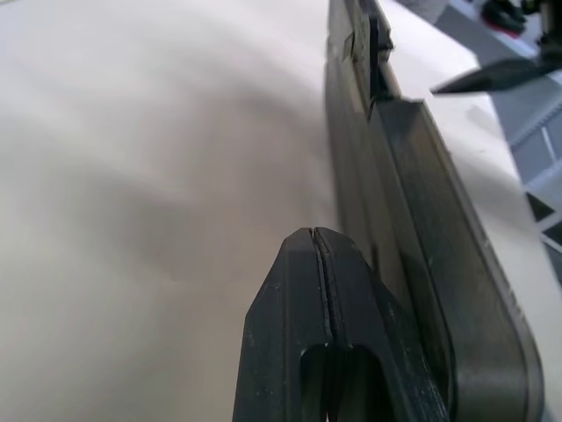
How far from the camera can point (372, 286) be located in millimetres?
68

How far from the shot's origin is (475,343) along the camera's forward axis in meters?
0.06

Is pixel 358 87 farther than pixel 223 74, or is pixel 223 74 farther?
pixel 223 74

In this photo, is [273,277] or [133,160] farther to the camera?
[133,160]

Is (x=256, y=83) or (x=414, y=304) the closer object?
(x=414, y=304)

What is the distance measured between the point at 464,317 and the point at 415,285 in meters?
0.01

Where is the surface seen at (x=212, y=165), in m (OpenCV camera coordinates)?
(-0.035, -0.024, 0.176)

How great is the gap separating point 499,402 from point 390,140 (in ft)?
0.22

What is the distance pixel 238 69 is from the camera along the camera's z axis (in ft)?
0.79

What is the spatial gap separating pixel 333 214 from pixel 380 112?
3.46 inches

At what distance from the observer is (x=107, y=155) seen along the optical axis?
0.503 ft

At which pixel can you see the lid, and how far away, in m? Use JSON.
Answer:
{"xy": [421, 202], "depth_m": 0.082}

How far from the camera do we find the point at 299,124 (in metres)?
0.23

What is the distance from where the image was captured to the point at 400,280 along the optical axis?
3.14 inches

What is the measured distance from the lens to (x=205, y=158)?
6.98 inches

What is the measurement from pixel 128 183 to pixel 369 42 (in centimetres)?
11.1

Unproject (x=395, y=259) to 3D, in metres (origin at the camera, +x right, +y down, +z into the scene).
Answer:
(0.028, 0.012, 0.084)

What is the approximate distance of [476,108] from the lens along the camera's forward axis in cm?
41.9
